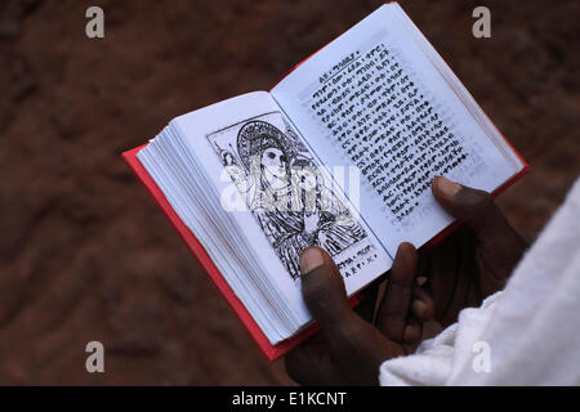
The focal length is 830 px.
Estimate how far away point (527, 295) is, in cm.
37.1
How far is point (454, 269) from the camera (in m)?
0.482
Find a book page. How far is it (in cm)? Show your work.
Pixel: (280, 192)
Opposite edges: (208, 107), (360, 287)
Size in pixels = sqrt((360 - 208)^2 + (287 - 107)^2) = 236 px
True size: about 12.1 cm
Distance = focal length * true size / size in pixels = 830 * 12.1 / 236 = 42.6 cm
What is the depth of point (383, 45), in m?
0.436
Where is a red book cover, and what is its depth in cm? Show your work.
Pixel: (219, 278)
Opposite edges: (192, 251), (509, 186)
Size in pixels = sqrt((509 - 192)^2 + (251 - 186)^2) = 324 px
True size: about 16.7 cm
Distance = focal length * true size / size in pixels = 830 * 16.7 / 324 = 42.8 cm
